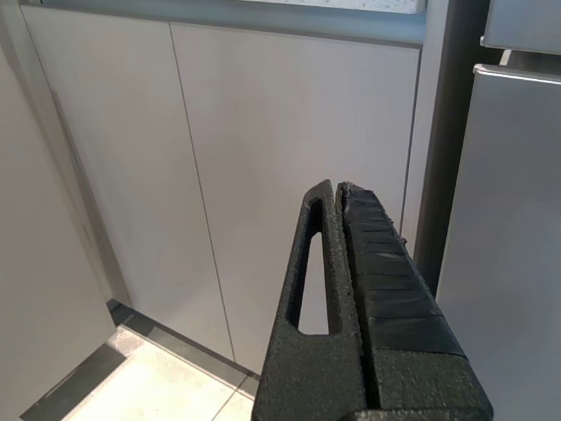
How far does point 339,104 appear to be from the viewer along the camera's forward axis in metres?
0.457

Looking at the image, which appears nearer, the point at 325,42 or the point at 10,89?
the point at 325,42

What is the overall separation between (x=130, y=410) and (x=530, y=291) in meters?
0.823

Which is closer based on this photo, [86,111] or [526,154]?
[526,154]

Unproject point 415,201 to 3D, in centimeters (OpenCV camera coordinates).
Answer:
(14.6, -0.9, 46.9)

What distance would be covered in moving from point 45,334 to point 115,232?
0.222 meters

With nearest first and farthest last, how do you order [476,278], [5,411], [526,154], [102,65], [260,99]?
[526,154], [476,278], [260,99], [102,65], [5,411]

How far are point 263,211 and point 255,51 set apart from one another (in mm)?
212

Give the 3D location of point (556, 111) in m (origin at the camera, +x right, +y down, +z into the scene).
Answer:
(0.181, -0.065, 0.276)

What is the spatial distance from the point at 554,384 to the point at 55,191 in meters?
0.764

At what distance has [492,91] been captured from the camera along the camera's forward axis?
0.299 m

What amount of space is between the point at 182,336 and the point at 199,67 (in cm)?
64.1

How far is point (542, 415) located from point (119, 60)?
0.650 metres

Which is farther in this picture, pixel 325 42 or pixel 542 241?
pixel 325 42

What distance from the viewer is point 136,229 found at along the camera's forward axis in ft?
2.631

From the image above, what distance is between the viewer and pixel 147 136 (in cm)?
65.2

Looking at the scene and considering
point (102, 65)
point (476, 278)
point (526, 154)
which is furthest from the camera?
point (102, 65)

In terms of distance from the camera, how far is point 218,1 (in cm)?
47.6

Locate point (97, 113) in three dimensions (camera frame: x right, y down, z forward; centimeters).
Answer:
(-28.3, -15.1, 68.8)

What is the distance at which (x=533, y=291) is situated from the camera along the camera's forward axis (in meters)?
0.350

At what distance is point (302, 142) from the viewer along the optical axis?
50.5 centimetres

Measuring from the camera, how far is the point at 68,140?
0.777 meters

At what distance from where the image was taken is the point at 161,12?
0.524m
